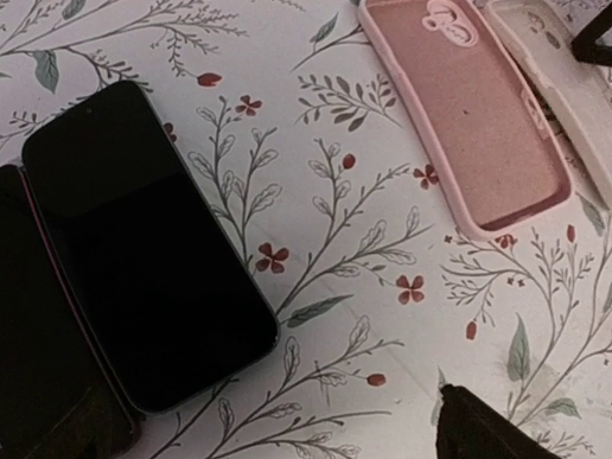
1. State which way the black phone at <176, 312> must move sideways for it to be horizontally centred in the photo.
Right.
2. Keeping the black phone where it is, which way must the pink case at <484, 132> be moved to reach it, right or left?
Left.
3. Toward the pink case at <484, 132>, does the black phone need to move up or down in the image?
Up.
4. Would the gripper's fingertips stop short of the black phone on a forward move of 9.2 cm?
No.
